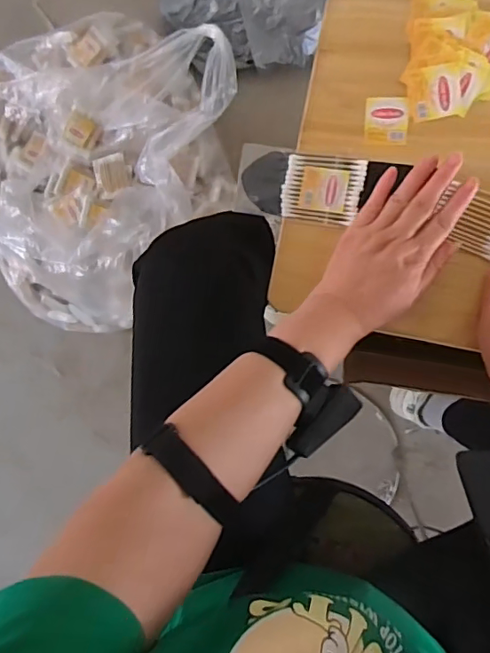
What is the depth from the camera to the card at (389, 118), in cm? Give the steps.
Opposite edges: (386, 97), (386, 144)
Real size across the view: about 4.4 cm
Size in the image = 144 - 97 = 47 px
Focal length: about 520 px
Depth = focal length * real size / size in the image = 520 * 4.4 / 47 = 48.7 cm
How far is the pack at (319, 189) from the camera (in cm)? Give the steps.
Opposite edges: (283, 183), (361, 193)
Real size across the view: about 7.6 cm
Size in the image = sqrt((361 - 283)^2 + (193 - 183)^2) = 79 px
Depth = focal length * real size / size in the image = 520 * 7.6 / 79 = 50.0 cm
